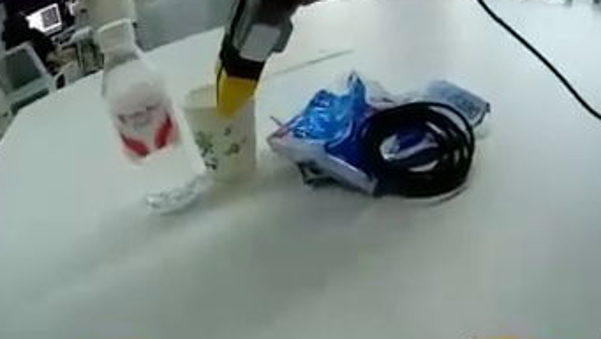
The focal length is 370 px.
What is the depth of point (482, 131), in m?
0.373
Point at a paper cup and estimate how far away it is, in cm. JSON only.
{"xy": [224, 138], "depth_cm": 32.6}
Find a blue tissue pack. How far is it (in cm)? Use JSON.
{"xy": [319, 138], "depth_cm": 33.1}
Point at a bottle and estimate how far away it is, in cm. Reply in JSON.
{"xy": [134, 94], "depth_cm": 26.7}
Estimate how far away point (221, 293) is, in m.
0.248
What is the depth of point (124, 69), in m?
0.261
